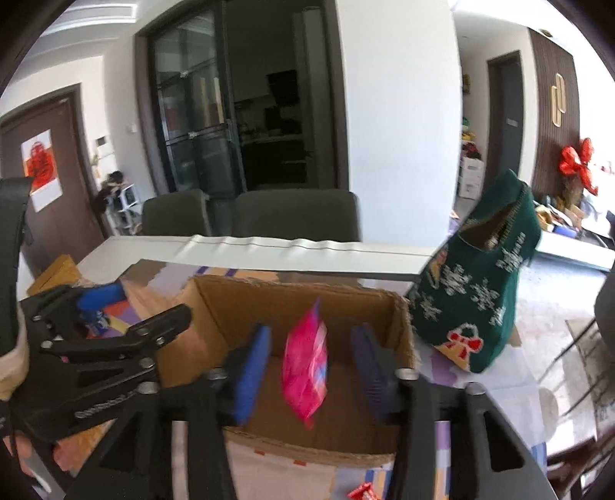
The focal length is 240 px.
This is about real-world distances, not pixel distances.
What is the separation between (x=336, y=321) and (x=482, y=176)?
353.4cm

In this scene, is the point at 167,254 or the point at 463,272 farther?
the point at 167,254

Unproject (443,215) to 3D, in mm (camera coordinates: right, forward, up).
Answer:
(770, 1204, 285)

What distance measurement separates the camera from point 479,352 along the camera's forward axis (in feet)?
0.76

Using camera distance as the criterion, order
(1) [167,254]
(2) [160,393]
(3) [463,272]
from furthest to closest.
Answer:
(1) [167,254] > (3) [463,272] > (2) [160,393]

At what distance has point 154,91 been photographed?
1.16 m

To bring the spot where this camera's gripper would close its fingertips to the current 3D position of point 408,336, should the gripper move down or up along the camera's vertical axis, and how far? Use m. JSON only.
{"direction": "down", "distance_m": 0.020}

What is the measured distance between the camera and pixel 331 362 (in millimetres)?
300

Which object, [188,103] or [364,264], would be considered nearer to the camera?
[364,264]

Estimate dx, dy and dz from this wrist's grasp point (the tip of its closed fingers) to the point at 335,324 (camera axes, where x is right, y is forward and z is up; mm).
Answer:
(25, 118, -27)

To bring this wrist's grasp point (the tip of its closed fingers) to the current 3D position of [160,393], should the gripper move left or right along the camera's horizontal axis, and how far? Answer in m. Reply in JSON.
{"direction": "left", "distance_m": 0.055}

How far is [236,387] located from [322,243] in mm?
530

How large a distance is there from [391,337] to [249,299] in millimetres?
157

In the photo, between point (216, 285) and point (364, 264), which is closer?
point (216, 285)

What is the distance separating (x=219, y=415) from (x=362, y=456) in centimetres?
9.6

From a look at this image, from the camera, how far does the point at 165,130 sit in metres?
1.37

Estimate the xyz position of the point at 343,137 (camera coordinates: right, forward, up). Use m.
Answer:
(0.164, 1.089, 0.658)

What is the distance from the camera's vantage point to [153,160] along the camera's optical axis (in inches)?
57.31

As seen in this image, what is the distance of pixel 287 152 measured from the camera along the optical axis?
10.185 feet

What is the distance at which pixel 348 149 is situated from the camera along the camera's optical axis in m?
1.13

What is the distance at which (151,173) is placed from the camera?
1.51 metres

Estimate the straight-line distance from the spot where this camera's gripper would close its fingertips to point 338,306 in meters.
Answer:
0.10

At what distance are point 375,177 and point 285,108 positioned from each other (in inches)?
102.23

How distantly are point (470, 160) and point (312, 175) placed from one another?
2495 millimetres

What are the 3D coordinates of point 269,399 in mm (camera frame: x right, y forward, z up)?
(-54, 268, -173)

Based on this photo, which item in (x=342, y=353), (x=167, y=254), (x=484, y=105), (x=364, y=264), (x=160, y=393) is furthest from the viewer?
(x=484, y=105)

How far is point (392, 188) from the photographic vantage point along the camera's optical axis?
1.20m
